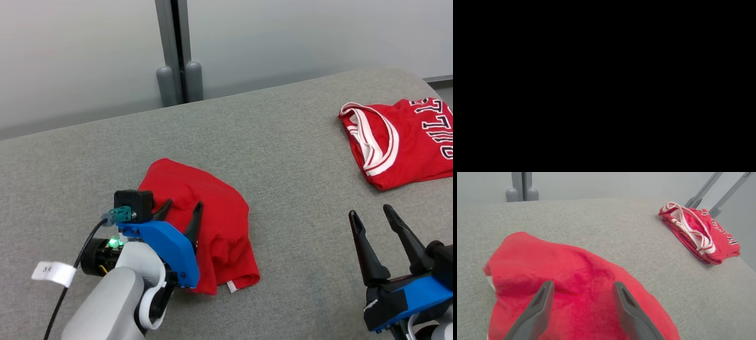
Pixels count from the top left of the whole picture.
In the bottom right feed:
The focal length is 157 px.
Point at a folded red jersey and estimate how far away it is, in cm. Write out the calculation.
Position in the image: (699, 233)
Edge pixels: (670, 201), (725, 258)
Size in the image = sqrt((725 - 670)^2 + (258 - 201)^2) = 79 px
Actual size: about 16.5 cm
Depth = focal length * actual size / size in the image = 157 * 16.5 / 79 = 32.8 cm
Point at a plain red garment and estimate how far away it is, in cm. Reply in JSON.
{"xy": [583, 260], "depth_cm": 13.1}
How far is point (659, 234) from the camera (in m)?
0.329
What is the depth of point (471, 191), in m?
0.458
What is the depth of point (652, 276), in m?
0.245
